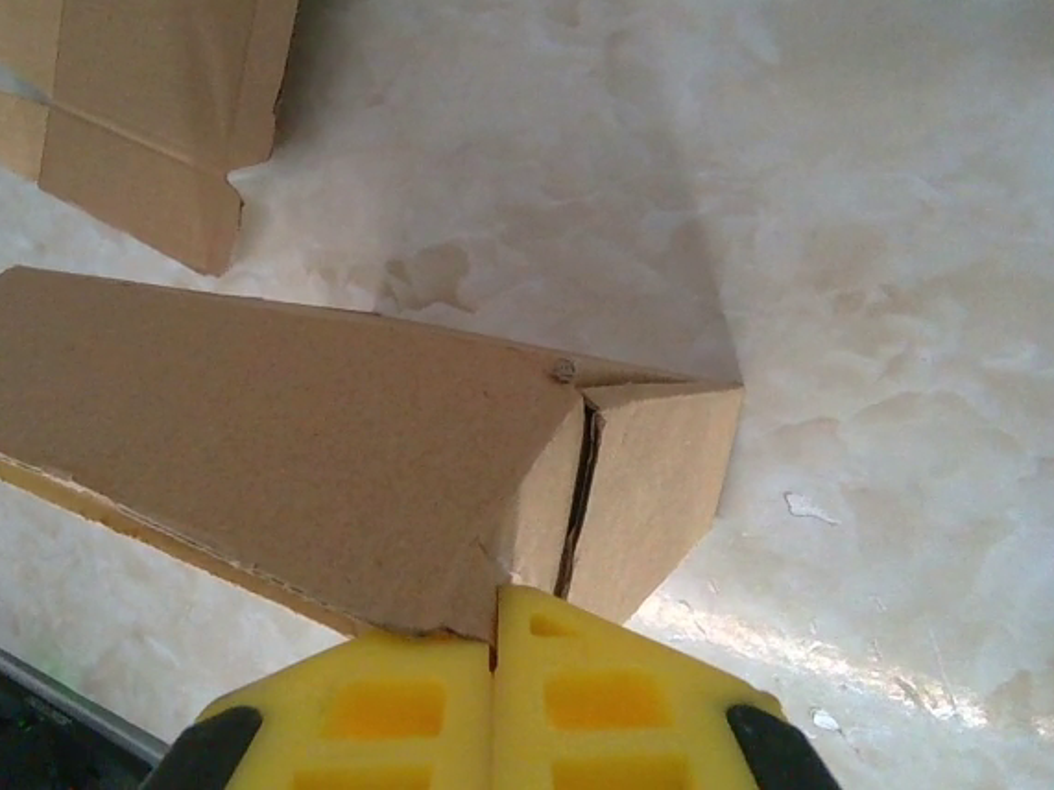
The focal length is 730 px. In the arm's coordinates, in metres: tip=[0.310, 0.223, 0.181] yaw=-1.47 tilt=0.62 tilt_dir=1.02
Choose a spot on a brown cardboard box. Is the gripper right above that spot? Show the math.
Brown cardboard box: at (366, 467)
Going straight down, the gripper lands at: (584, 550)
Error right in the image ≈ -0.012 m
Error up in the image ≈ 0.021 m
Image right, in the arm's axes = (cos(yaw), sin(yaw)) = (cos(-1.47), sin(-1.47)) = (0.101, -0.995)
Image up, in the arm's axes = (-sin(yaw), cos(yaw)) = (0.995, 0.101)
Move = error right * image right + error up * image up = -0.012 * (0.101, -0.995) + 0.021 * (0.995, 0.101) = (0.020, 0.014) m
Target = tip + move = (0.310, 0.223) + (0.020, 0.014) = (0.330, 0.237) m
Length of the move = sqrt(0.020^2 + 0.014^2) = 0.024 m
Lined up (within 0.02 m)? 0.024 >= 0.02, so no
